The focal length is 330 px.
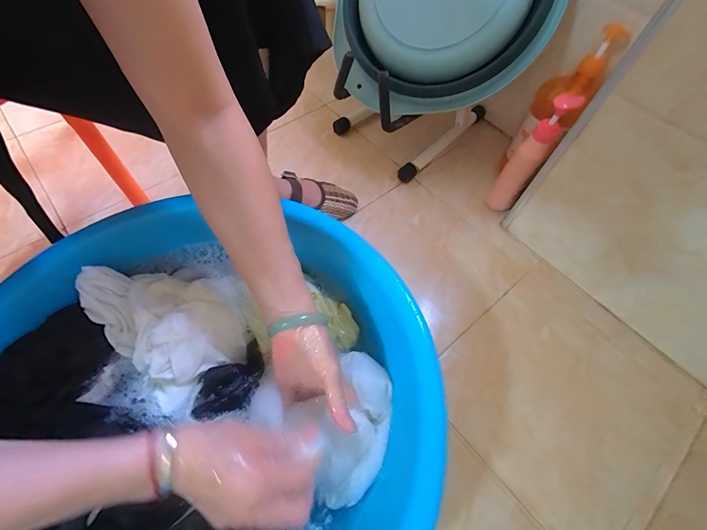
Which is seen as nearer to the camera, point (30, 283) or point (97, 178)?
point (30, 283)

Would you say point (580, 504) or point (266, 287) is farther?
point (580, 504)

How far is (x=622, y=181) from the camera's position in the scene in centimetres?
44.2

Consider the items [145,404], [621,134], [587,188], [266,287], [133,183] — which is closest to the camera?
[266,287]

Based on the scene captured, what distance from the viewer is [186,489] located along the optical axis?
0.265m

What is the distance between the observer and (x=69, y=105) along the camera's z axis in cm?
40.0

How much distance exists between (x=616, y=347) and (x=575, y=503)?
0.816ft

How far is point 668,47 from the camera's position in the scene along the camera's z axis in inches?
16.52

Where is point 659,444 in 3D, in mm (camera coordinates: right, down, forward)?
(428, 251, 462)

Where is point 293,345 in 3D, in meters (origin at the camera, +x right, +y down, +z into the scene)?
(-0.065, 0.087, 0.356)

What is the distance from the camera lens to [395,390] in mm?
393

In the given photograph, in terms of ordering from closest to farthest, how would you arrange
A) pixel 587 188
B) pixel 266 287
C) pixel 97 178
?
1. pixel 266 287
2. pixel 587 188
3. pixel 97 178

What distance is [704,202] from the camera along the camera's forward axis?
388 mm

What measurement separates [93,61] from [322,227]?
33.3 cm

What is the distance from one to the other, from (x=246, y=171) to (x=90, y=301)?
10.57 inches

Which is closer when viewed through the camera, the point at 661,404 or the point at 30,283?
the point at 30,283

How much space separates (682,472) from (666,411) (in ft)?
0.256

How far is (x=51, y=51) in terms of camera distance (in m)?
0.374

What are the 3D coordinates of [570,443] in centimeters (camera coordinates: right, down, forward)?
(30.4, 25.1, 46.3)

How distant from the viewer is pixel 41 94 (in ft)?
1.259

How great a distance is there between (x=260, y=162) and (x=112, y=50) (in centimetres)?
12.8

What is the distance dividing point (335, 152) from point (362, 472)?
2.021ft

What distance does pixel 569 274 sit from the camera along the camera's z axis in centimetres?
58.8
